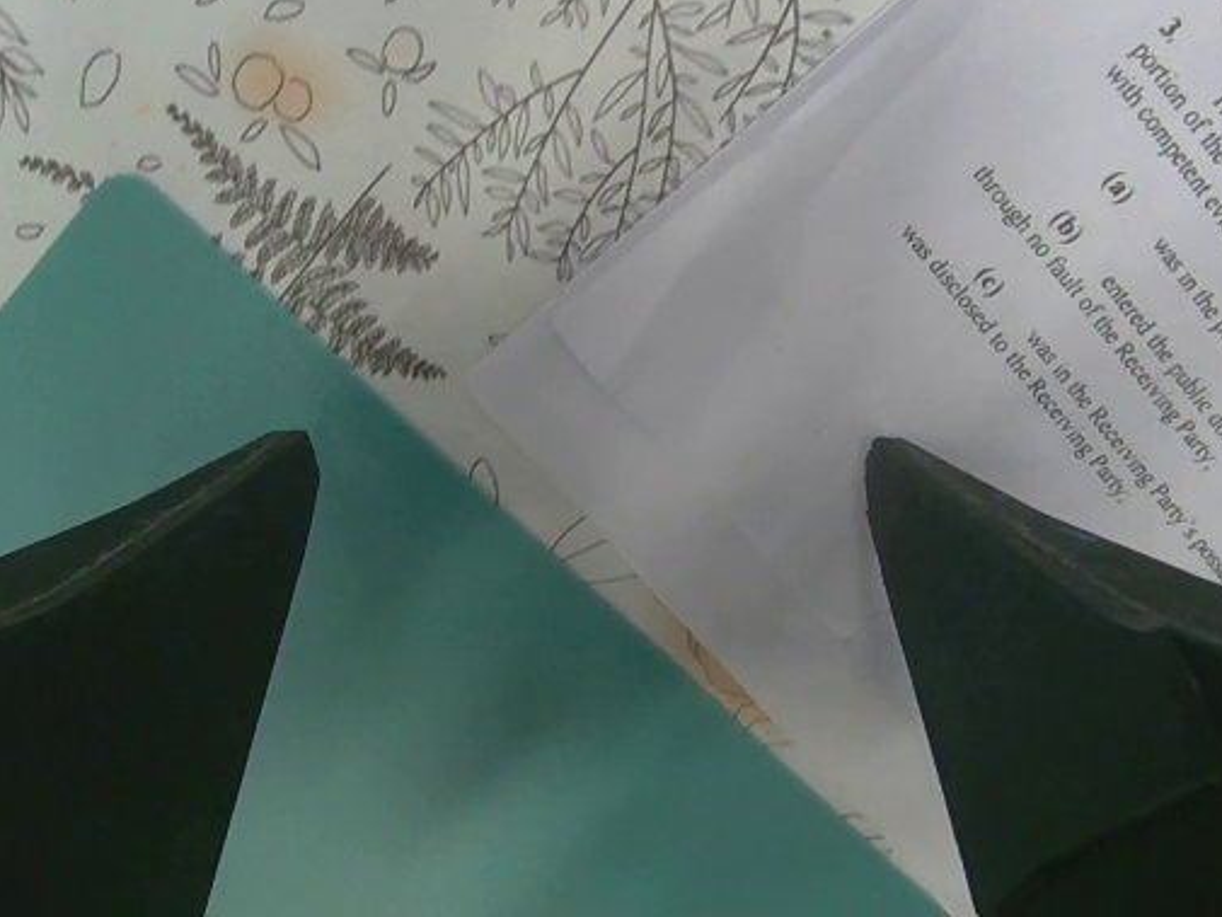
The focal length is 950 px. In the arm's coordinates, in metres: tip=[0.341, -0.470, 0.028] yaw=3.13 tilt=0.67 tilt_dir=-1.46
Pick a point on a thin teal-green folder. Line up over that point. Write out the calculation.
Thin teal-green folder: pixel (477, 746)
Going straight down, the gripper lands at: (591, 445)
Error right in the image ~ -0.020 m
Error up in the image ~ -0.059 m
Image right, in the arm's axes = (cos(yaw), sin(yaw)) = (cos(3.13), sin(3.13)) = (-1.000, 0.012)
Image up, in the arm's axes = (-sin(yaw), cos(yaw)) = (-0.012, -1.000)
Move = error right * image right + error up * image up = -0.020 * (-1.000, 0.012) + (-0.059) * (-0.012, -1.000) = (0.021, 0.059) m
Target = tip + move = (0.341, -0.470) + (0.021, 0.059) = (0.362, -0.411) m
Length of the move = sqrt(0.021**2 + 0.059**2) = 0.063 m
Lined up before the move (within 0.02 m)? 0.063 >= 0.02, so no
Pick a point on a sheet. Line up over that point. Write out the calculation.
Sheet: pixel (1053, 238)
Going straight down, the gripper lands at: (591, 445)
Error right in the image ~ 0.069 m
Error up in the image ~ 0.036 m
Image right, in the arm's axes = (cos(yaw), sin(yaw)) = (cos(3.13), sin(3.13)) = (-1.000, 0.012)
Image up, in the arm's axes = (-sin(yaw), cos(yaw)) = (-0.012, -1.000)
Move = error right * image right + error up * image up = 0.069 * (-1.000, 0.012) + 0.036 * (-0.012, -1.000) = (-0.069, -0.035) m
Target = tip + move = (0.341, -0.470) + (-0.069, -0.035) = (0.272, -0.505) m
Length of the move = sqrt((-0.069)**2 + (-0.035)**2) = 0.077 m
Lined up before the move (within 0.02 m)? 0.077 >= 0.02, so no
